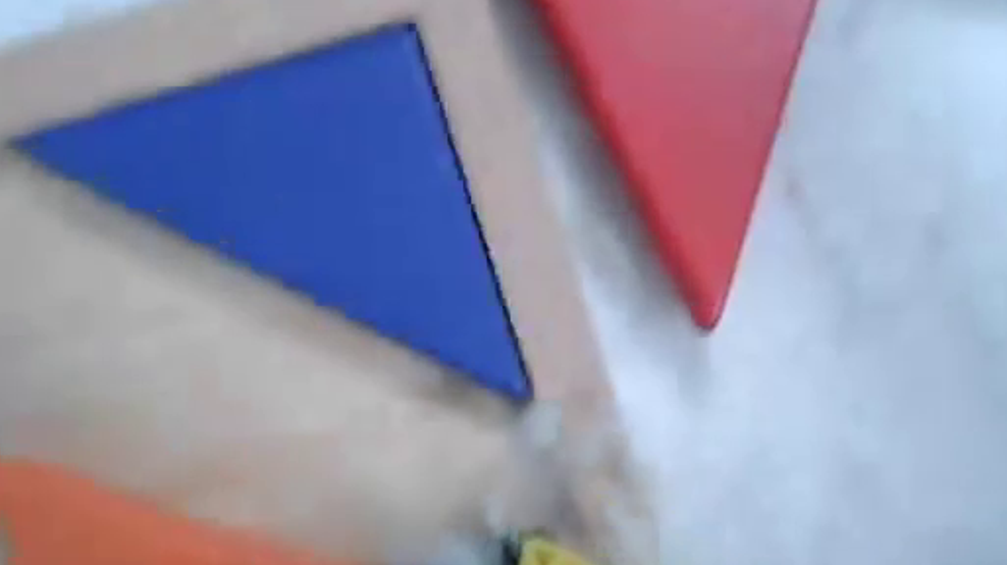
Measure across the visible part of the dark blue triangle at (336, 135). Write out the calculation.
True size ~ 3.4 cm
Edge pixels: (268, 275), (391, 26)
Apparent size = sqrt((391 - 268)**2 + (275 - 26)**2) = 278 px
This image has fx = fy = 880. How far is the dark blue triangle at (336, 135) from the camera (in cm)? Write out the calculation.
Distance = focal length * true size / apparent size = 880 * 3.4 / 278 = 10.8 cm
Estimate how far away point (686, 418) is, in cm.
12.4
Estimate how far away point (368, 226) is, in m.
0.110
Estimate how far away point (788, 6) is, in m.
0.111
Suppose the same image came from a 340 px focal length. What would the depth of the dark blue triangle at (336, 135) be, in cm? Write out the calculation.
Distance = focal length * true size / apparent size = 340 * 3.4 / 278 = 4.2 cm
